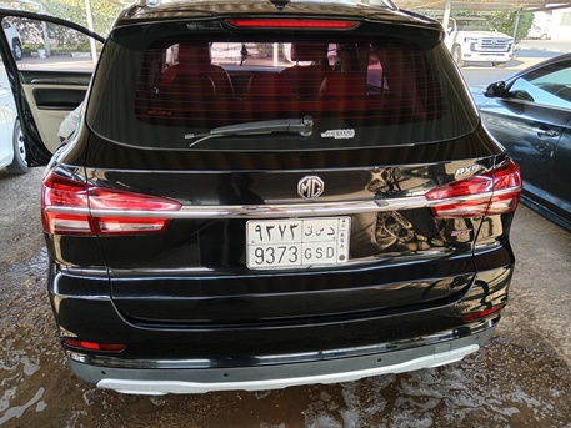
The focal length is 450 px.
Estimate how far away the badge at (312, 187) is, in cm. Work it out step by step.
Edges: (297, 187), (324, 187)
Real span ≈ 7.9 cm
Span in the image = 324 − 297 = 27 px
Depth = focal length × real span ÷ span in the image = 450 × 7.9 ÷ 27 = 131.7 cm
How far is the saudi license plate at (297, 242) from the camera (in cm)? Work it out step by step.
Edges: (245, 245), (349, 241)
Real span ≈ 31.4 cm
Span in the image = √((349 − 245)² + (245 − 241)²) = 104 px
Depth = focal length × real span ÷ span in the image = 450 × 31.4 ÷ 104 = 135.9 cm
